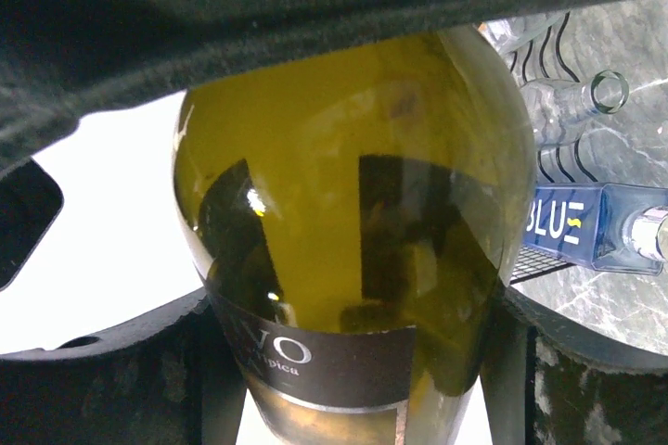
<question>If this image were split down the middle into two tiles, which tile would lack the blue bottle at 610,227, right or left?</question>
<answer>left</answer>
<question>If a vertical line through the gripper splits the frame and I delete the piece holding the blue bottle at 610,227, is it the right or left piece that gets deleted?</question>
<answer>right</answer>
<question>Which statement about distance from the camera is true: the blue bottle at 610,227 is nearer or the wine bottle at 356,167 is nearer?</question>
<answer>the wine bottle is nearer</answer>
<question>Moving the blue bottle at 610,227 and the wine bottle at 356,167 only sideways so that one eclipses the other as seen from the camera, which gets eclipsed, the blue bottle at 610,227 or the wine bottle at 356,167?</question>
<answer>the blue bottle</answer>
